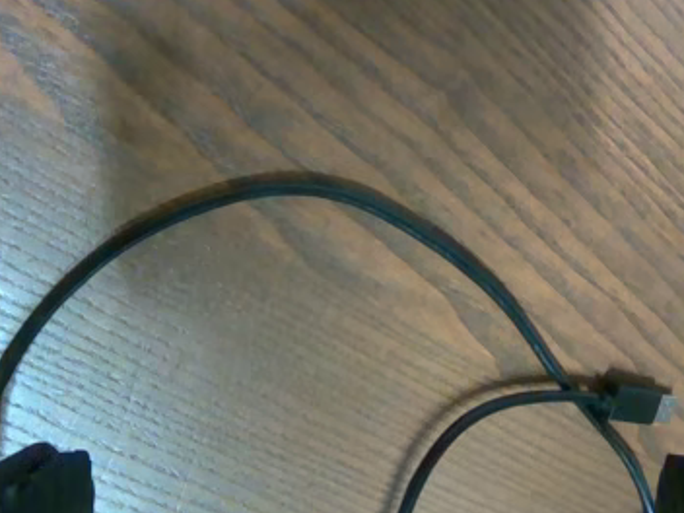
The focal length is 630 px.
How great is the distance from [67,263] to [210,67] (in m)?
0.068

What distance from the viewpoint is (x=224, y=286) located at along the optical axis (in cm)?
19.3

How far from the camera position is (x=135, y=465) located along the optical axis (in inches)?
7.66

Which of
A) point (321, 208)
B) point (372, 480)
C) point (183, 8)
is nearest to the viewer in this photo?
point (183, 8)

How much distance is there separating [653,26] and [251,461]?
209 mm

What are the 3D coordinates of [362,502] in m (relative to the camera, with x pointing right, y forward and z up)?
(0.007, 0.221, -0.086)

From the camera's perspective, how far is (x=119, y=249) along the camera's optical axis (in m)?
0.182

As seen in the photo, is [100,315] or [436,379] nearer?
[100,315]

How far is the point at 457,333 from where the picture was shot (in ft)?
0.725

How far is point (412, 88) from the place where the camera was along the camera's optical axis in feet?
0.657

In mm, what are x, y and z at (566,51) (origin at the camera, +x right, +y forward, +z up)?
(78, 214, 71)

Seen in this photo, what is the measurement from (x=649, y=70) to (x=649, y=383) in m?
0.125

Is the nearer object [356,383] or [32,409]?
[32,409]

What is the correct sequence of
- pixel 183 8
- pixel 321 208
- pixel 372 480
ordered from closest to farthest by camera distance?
pixel 183 8, pixel 321 208, pixel 372 480

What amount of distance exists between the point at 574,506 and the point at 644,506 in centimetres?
3.7

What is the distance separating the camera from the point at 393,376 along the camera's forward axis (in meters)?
0.216

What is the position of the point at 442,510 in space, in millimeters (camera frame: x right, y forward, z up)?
(37, 232, -95)

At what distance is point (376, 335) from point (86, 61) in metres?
0.118

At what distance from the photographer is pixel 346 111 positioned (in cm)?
19.5

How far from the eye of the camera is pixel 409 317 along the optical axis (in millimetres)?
214

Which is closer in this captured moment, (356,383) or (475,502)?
(356,383)

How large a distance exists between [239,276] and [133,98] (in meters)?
0.059

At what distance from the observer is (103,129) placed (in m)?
0.176
